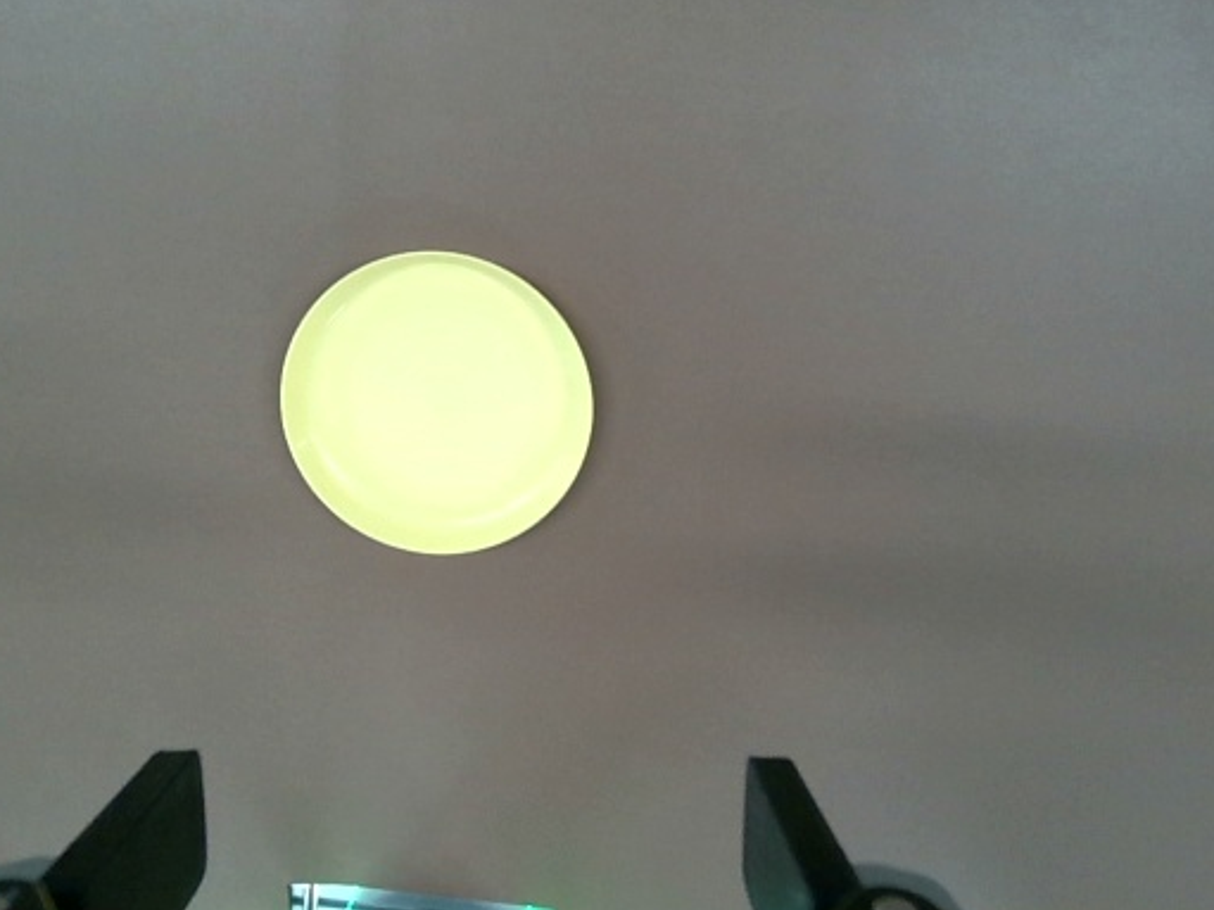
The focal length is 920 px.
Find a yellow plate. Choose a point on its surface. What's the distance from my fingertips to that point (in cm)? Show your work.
Where the fingertips would meet: at (484, 780), depth ≈ 16.4 cm
Yellow plate: at (435, 388), depth ≈ 55.6 cm
Forward = object depth − fingertip depth = 55.6 − 16.4 = 39.2 cm
Right of the fingertips ≈ -5.5 cm
Down from the fingertips ≈ -9.4 cm
Distance = √(forward² + right² + down²) = √(39.2² + (-5.5)² + (-9.4)²) = 40.7 cm
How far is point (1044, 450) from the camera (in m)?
0.560
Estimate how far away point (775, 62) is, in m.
0.504
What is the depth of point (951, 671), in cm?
60.4
